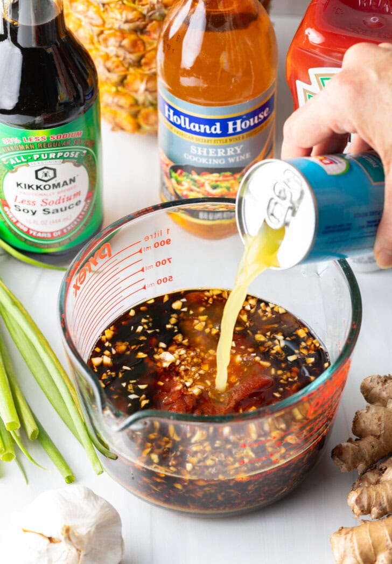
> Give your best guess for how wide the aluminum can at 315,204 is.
5.0cm
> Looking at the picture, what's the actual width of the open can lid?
5.1cm
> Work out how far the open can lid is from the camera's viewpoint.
60.1cm
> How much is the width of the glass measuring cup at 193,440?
15.1cm
